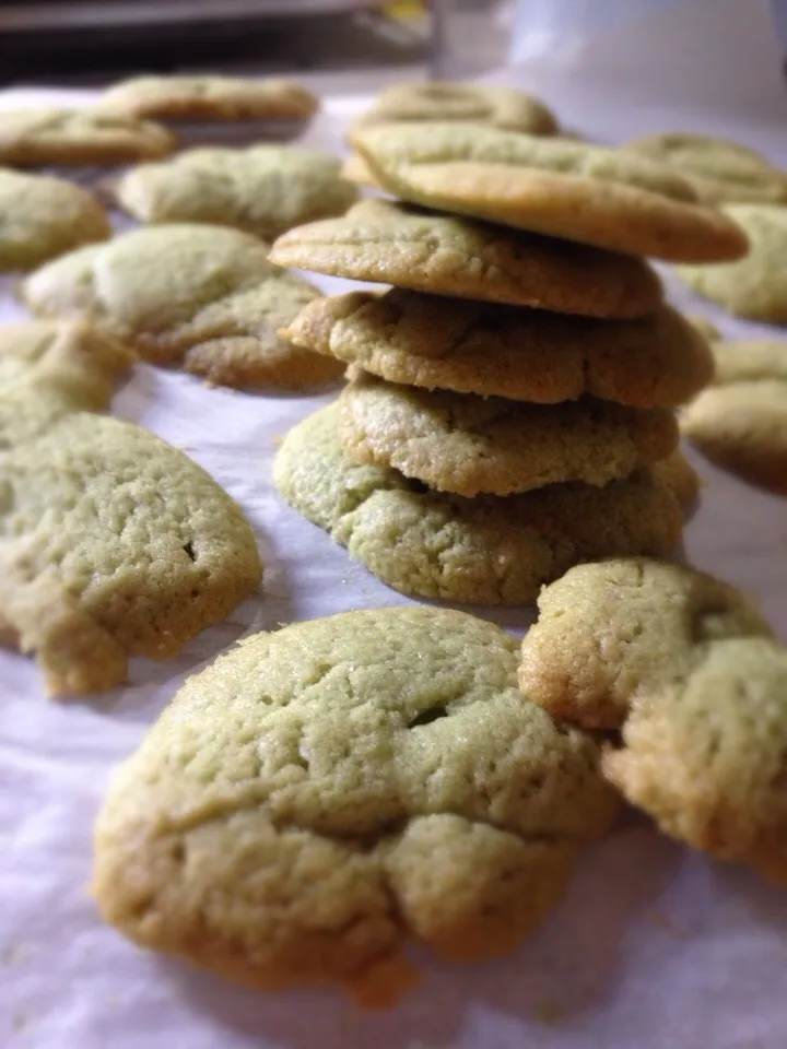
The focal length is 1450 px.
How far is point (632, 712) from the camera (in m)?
0.185
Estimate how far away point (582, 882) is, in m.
0.179
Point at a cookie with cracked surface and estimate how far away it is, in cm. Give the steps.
Location: (347, 804)
Opposite edges: (97, 861), (596, 752)
Span in the image = sqrt((596 - 97)^2 + (861 - 752)^2) = 511 px
Actual span: about 6.3 cm
Distance = focal length * actual span / span in the image = 1450 * 6.3 / 511 = 17.9 cm
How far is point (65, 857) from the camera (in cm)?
18.0
